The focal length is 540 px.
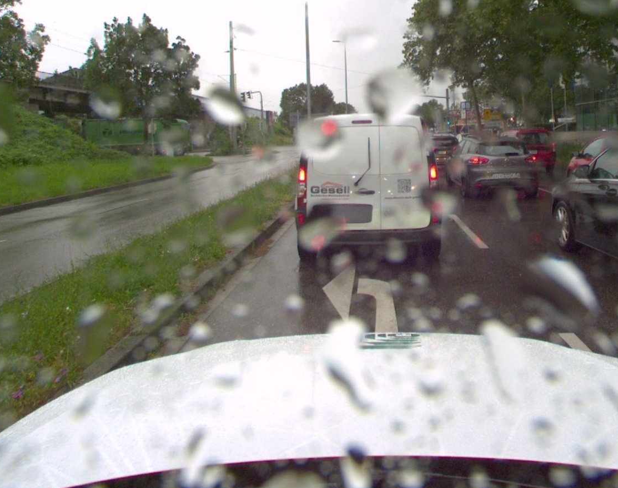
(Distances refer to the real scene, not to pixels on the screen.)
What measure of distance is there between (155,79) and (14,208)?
2100 cm

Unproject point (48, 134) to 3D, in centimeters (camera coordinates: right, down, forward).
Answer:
(-1501, -645, 3270)

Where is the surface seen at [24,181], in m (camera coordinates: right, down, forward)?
(-10.15, -2.38, 20.75)

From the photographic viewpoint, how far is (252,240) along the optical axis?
740cm

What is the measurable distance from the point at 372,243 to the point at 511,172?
6.75 meters

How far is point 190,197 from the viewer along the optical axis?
1539 cm

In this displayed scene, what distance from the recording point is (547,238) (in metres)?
11.3

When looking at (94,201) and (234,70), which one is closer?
(94,201)

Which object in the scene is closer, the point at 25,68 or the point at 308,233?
the point at 308,233

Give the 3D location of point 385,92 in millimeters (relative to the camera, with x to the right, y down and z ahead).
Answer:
(892, -1687, 5914)

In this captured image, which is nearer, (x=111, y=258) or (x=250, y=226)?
(x=111, y=258)

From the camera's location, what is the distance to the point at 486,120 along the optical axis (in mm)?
41041

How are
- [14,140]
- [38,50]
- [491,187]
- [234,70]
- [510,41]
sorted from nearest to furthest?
[491,187], [38,50], [14,140], [510,41], [234,70]

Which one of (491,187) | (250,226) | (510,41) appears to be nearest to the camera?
(250,226)

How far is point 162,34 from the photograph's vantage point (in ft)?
101

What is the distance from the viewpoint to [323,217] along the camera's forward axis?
619 cm

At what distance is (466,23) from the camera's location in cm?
2630

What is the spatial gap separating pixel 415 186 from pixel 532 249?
264 inches

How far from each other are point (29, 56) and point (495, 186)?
1760cm

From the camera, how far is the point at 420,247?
620 cm

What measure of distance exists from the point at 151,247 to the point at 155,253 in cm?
11

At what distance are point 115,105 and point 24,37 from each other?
10.5 m

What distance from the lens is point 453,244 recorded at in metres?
6.00
